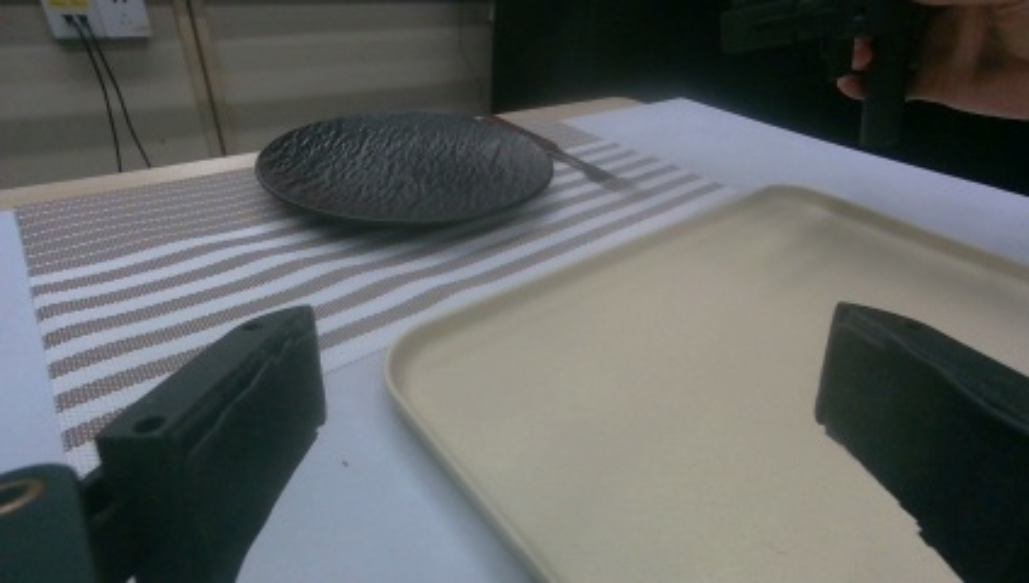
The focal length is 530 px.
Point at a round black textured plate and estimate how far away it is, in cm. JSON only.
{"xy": [406, 163], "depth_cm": 41.2}
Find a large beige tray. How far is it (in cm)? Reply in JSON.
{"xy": [729, 341], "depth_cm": 26.6}
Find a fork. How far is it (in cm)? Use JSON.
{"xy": [569, 159], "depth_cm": 46.8}
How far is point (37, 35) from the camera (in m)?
1.054
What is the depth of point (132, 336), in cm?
23.9
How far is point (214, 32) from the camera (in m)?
1.271
